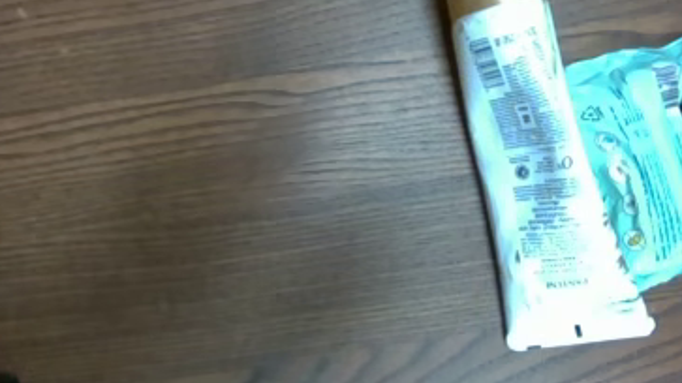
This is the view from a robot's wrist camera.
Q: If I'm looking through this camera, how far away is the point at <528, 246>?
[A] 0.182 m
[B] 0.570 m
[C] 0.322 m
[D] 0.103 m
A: C
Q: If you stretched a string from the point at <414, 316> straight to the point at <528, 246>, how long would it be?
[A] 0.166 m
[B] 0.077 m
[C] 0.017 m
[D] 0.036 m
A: B
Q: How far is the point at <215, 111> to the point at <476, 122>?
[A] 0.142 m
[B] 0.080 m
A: A
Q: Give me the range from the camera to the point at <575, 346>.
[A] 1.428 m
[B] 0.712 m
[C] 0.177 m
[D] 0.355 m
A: D
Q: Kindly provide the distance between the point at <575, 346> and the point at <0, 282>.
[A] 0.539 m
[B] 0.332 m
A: B
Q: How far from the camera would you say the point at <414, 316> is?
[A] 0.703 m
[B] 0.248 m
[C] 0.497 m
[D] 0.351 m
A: D
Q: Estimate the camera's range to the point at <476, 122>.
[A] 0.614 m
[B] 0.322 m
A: B
